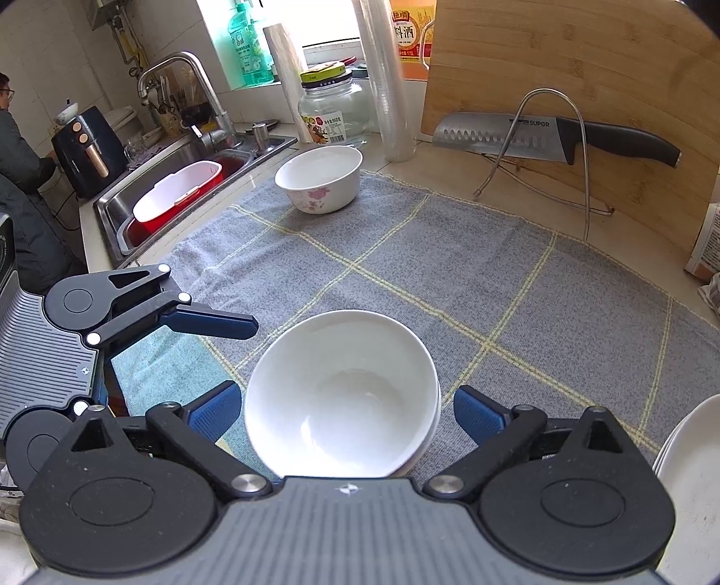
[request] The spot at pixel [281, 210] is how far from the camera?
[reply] Around 43.9 centimetres.
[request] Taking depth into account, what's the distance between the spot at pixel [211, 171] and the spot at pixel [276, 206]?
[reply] That's roughly 30.4 centimetres.
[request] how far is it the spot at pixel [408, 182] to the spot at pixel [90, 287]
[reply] Roughly 38.3 centimetres in a straight line.
